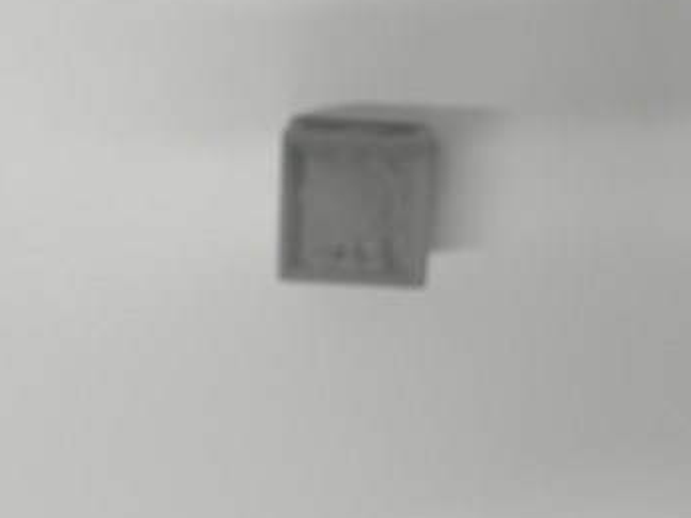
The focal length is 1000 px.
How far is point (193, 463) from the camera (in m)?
0.442
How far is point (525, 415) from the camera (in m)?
0.434
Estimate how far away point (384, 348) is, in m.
0.426
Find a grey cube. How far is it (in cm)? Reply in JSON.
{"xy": [356, 173], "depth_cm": 35.4}
